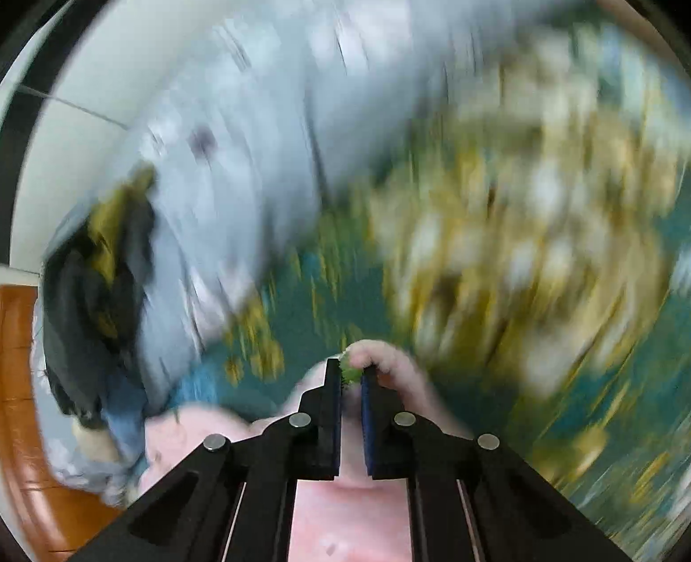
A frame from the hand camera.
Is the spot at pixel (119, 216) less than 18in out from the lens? yes
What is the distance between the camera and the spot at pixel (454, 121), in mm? Its depth is about 193mm.
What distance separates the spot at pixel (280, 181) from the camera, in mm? Estimated at 210mm.
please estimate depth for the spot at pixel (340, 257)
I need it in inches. The spot at pixel (340, 257) sits about 8.8in away.
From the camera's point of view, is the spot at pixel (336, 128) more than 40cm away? no
